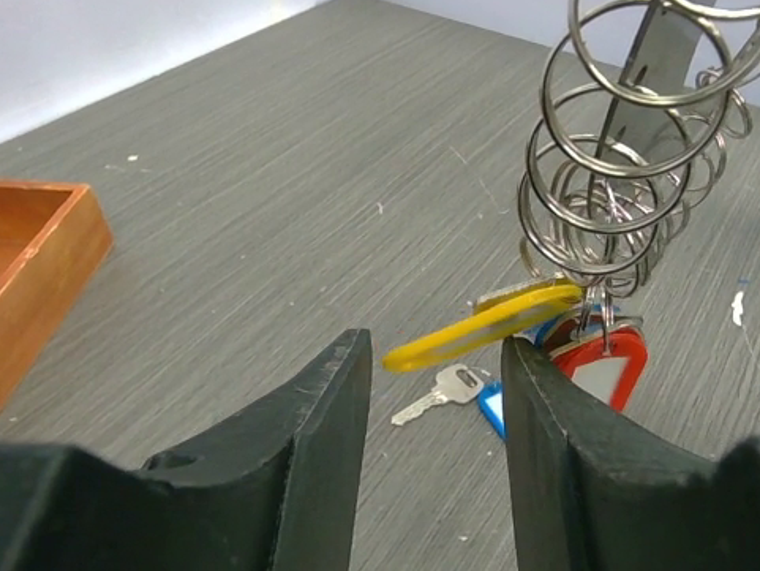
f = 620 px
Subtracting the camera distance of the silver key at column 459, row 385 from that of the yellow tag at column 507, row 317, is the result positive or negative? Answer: negative
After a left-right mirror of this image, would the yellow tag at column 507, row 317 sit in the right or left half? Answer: left
